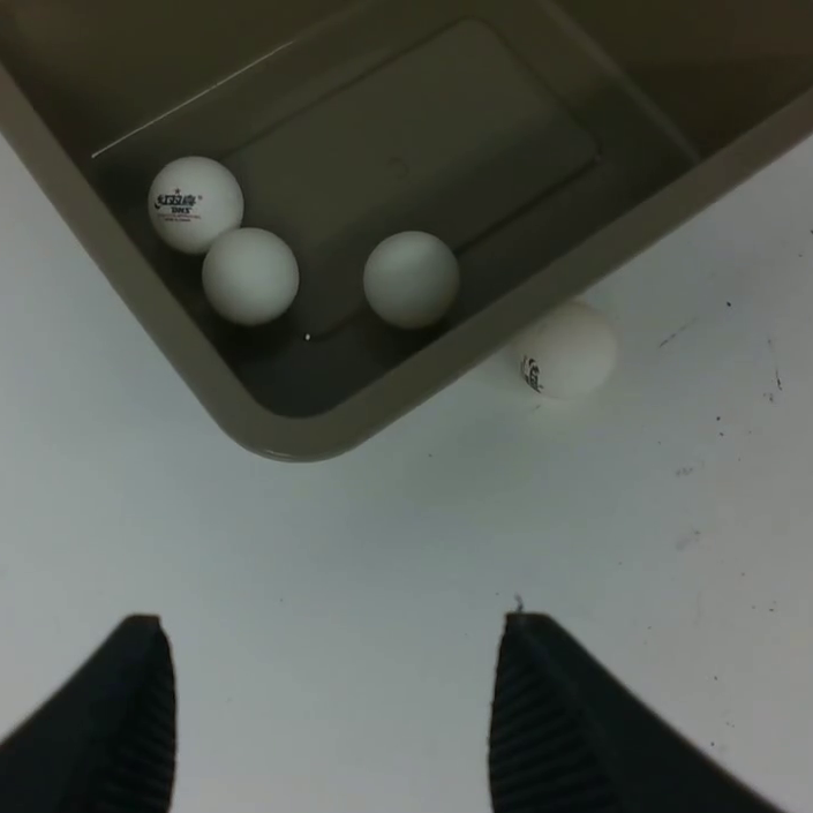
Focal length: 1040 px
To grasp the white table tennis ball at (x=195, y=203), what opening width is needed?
39 mm
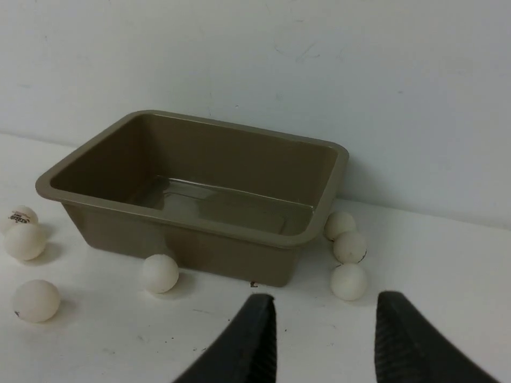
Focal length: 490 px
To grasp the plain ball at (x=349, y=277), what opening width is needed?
39 mm
